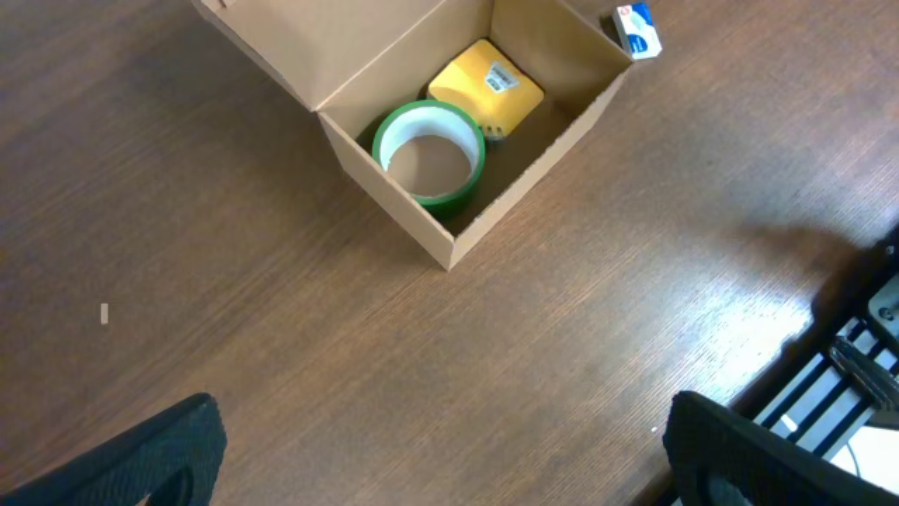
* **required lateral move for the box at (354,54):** left
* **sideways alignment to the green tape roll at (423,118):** 2.3 cm left
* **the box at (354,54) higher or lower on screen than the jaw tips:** higher
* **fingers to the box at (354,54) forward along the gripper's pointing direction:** 28.3 cm
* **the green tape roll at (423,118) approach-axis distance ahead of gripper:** 32.7 cm
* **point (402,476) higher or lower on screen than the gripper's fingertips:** lower
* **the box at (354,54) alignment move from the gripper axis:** 6.9 cm left, 5.7 cm up
